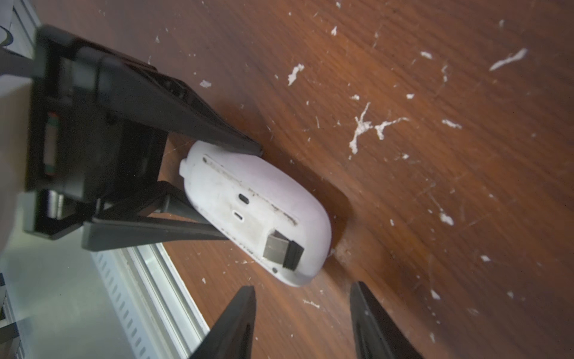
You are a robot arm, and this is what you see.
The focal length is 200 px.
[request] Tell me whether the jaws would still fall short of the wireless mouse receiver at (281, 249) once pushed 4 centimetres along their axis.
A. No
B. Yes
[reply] A
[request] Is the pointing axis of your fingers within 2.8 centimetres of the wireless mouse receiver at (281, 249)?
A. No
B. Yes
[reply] B
